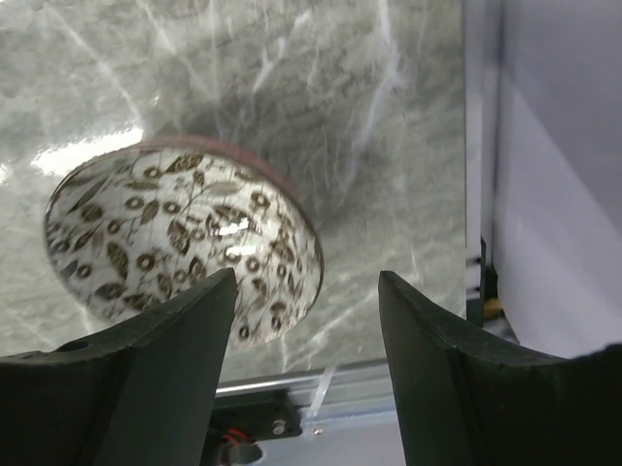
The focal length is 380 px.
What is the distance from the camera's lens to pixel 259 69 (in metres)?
0.171

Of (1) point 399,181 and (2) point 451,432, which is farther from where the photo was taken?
(1) point 399,181

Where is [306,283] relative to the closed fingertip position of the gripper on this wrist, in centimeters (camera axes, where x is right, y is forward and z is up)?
(0.0, 3.3, -0.7)

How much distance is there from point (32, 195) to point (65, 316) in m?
0.103

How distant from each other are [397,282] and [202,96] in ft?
0.412

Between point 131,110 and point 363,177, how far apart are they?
12.0cm

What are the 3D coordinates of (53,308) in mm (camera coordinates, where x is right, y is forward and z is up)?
(-185, 264, -54)

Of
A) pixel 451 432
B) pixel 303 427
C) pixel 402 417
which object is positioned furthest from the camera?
pixel 303 427

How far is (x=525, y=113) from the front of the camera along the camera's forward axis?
7.45 inches

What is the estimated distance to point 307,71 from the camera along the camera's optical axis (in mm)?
172

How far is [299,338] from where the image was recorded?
28.8 cm

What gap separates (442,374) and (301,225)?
9.8cm

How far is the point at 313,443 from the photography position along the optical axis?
388 mm

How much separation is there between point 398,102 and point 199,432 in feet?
0.516

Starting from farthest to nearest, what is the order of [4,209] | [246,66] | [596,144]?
[4,209] > [246,66] > [596,144]

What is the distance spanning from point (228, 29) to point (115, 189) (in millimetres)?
89

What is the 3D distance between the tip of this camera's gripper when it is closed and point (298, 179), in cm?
7.3

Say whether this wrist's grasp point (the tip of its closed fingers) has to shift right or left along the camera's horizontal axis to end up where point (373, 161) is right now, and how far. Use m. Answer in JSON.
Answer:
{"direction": "right", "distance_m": 0.034}

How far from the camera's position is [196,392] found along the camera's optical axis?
0.343 feet

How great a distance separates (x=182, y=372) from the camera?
0.094m

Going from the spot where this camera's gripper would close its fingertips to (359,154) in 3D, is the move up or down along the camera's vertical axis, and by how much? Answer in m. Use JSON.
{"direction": "up", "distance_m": 0.058}

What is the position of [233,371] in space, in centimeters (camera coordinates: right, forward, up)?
(-7.0, 31.4, -11.6)

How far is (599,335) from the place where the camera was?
177 millimetres

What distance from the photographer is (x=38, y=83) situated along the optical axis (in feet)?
0.567

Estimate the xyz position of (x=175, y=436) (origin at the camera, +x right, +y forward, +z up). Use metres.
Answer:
(-0.034, 0.090, -0.049)

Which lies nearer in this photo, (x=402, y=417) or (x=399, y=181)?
(x=402, y=417)

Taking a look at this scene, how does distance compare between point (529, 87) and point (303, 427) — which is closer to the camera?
point (529, 87)
